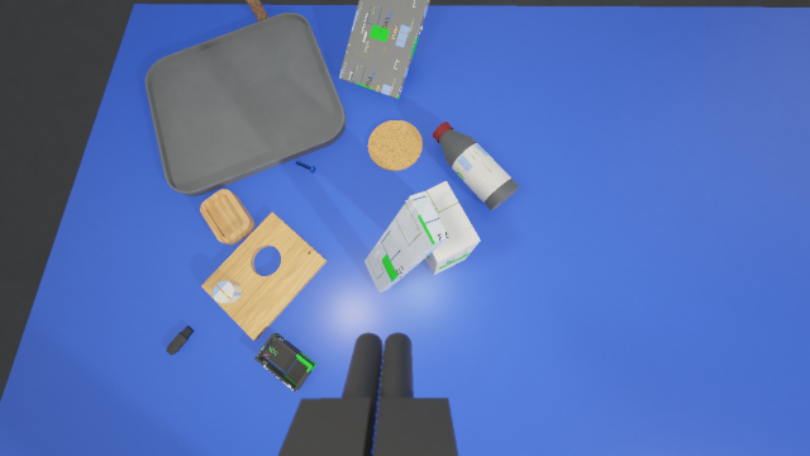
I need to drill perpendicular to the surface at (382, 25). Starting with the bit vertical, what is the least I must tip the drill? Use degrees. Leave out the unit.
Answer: 28
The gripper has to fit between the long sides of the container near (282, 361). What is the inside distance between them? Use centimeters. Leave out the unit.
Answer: 3.1
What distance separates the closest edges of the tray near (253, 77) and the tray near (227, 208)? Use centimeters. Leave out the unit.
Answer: 1.3
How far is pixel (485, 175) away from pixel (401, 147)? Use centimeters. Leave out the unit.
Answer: 14.2
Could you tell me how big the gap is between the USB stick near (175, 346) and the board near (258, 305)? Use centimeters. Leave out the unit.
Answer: 5.0
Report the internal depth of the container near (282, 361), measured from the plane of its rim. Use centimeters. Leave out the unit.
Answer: 1.4
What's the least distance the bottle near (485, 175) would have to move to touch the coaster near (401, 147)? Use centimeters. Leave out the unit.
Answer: 2.1
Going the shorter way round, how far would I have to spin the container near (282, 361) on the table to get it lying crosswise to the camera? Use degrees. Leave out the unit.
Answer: 34
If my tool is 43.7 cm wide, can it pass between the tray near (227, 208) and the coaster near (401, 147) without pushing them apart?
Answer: No.
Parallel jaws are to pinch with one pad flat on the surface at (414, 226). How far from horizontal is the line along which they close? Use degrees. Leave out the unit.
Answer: 26
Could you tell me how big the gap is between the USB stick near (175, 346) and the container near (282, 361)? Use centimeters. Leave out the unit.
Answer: 10.4
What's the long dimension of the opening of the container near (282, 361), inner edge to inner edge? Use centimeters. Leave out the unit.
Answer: 6.4
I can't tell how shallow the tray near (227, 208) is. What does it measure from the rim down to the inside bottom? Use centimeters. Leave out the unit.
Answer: 0.8
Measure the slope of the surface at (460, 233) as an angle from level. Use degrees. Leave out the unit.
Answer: 0
